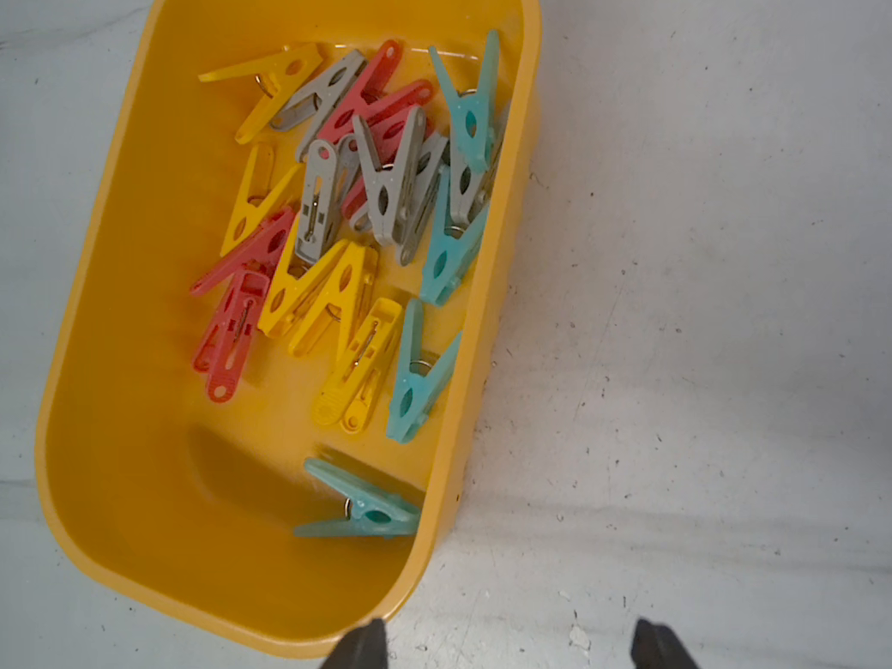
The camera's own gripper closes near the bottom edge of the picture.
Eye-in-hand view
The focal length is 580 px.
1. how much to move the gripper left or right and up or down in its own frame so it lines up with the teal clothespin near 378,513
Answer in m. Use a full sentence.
Aligning the claw with the teal clothespin near 378,513 in gripper coordinates takes 0.058 m to the left and 0.085 m down.
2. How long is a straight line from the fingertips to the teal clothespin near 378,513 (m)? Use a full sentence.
The distance from the fingertips to the teal clothespin near 378,513 is 0.159 m.
